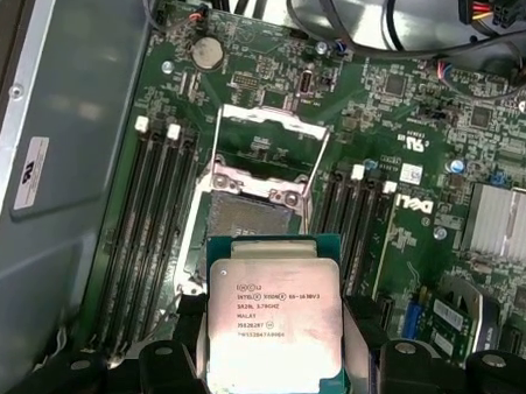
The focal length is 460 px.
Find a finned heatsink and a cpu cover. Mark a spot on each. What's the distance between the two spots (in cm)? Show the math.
Finned heatsink: pixel (511, 225), depth ≈ 28.0 cm
Cpu cover: pixel (268, 140), depth ≈ 29.8 cm
Gap in the image plane ≈ 15.7 cm
Depth gap = 29.8 - 28.0 = 1.8 cm
Total distance = √(gap in the image plane² + depth gap²) = √(15.7² + 1.8²) = 15.8 cm
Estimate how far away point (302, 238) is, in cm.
16.0
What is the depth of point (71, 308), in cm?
28.9
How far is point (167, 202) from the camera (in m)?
0.30
